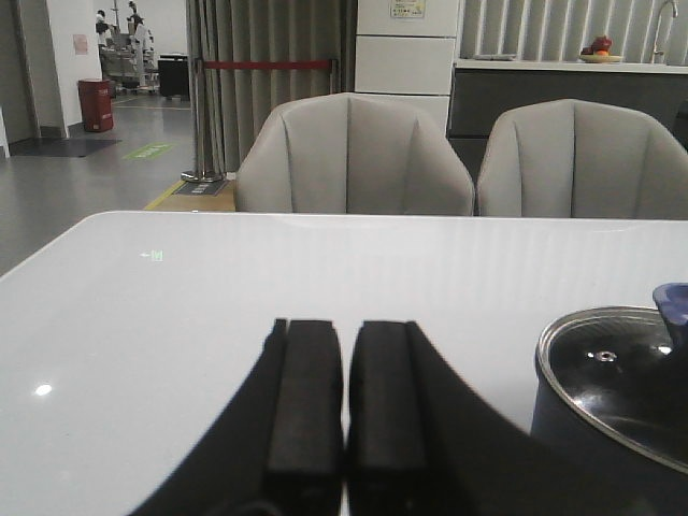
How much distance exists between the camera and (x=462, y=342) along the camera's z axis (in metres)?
0.508

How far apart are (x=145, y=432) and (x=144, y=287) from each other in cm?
25.2

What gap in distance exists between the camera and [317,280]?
63.5 cm

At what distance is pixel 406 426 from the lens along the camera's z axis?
0.275ft

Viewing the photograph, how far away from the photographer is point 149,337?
0.504 metres

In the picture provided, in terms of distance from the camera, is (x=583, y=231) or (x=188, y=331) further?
(x=583, y=231)

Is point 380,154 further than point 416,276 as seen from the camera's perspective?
Yes

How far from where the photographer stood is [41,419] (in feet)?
1.280

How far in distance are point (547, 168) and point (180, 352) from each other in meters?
0.938

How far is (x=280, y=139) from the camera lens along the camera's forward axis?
3.597ft

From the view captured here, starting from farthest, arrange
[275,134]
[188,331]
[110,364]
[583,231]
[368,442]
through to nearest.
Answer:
[275,134], [583,231], [188,331], [110,364], [368,442]

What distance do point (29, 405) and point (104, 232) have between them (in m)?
0.384

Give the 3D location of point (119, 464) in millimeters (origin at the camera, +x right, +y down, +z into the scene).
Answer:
(-149, 152, 351)

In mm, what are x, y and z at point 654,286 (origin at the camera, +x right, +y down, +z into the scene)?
(374, 63, 643)

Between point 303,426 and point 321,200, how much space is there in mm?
1075

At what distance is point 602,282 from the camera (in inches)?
25.56

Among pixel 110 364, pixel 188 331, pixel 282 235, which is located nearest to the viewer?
pixel 110 364

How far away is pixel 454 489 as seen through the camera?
6.5 centimetres

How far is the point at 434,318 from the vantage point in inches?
21.67

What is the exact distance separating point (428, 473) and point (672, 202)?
1.209m

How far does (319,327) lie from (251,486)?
45 millimetres

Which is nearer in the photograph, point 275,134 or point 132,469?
point 132,469

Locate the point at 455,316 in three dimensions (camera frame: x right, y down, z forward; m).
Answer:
(0.116, 0.087, 0.556)
